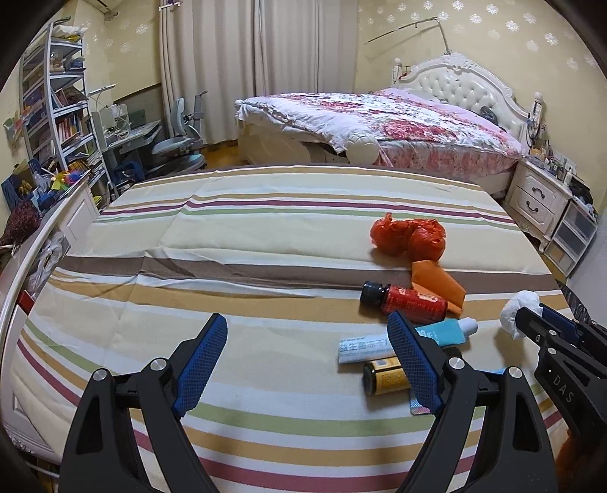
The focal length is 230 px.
In this image, the depth of pixel (x=444, y=195) is roughly 330 mm.
Pixel (x=216, y=82) lies at roughly 1937 mm from the camera.
The estimated depth of pixel (x=229, y=322) from the camera is 175 mm.
From the lens, pixel (x=220, y=365) is about 148 mm away.
Of pixel (x=466, y=149) and pixel (x=377, y=251), the one nearer the lens is pixel (x=377, y=251).
